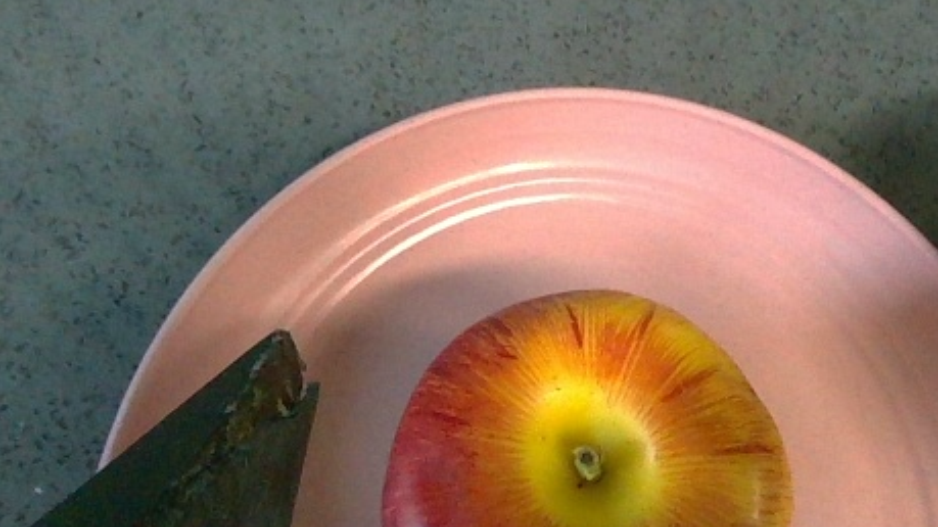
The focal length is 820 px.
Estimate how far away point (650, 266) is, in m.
0.21
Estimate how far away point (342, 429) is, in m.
0.19
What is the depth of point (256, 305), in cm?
18.7
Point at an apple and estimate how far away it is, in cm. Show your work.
Position in the image: (587, 491)
Opposite edges: (389, 469), (787, 469)
Size in the image = 787 - 389 = 398 px
Actual size ≈ 6.5 cm
Distance from the camera = focal length * actual size / size in the image = 820 * 6.5 / 398 = 13.4 cm
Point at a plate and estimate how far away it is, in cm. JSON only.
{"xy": [483, 205], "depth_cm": 21.3}
